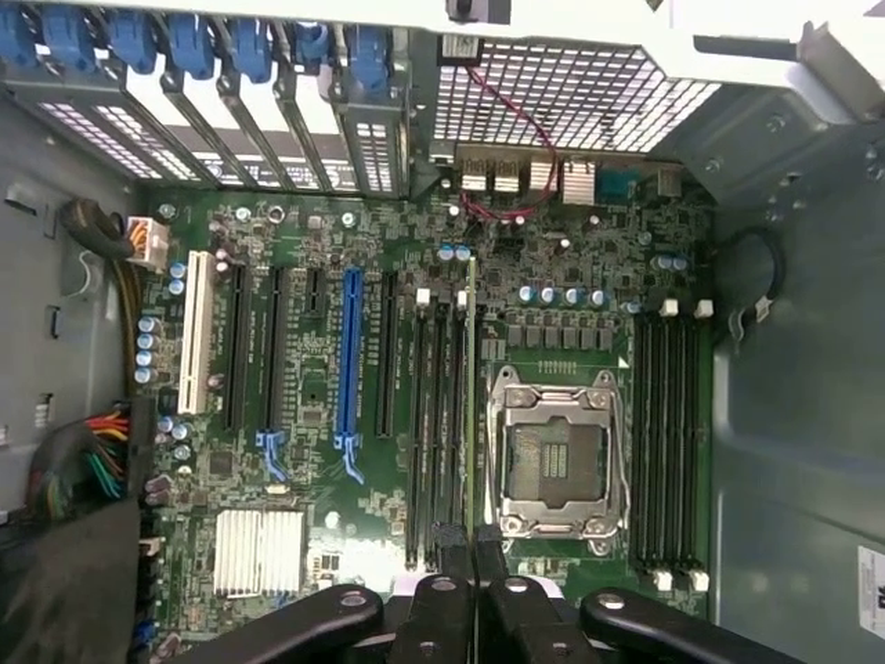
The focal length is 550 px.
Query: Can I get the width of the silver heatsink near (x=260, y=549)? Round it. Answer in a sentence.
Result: The real width of the silver heatsink near (x=260, y=549) is roughly 5 cm.
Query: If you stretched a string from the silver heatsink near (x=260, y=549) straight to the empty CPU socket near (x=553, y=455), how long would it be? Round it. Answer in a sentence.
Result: Measured in 3D, the distance from the silver heatsink near (x=260, y=549) to the empty CPU socket near (x=553, y=455) is 16 cm.
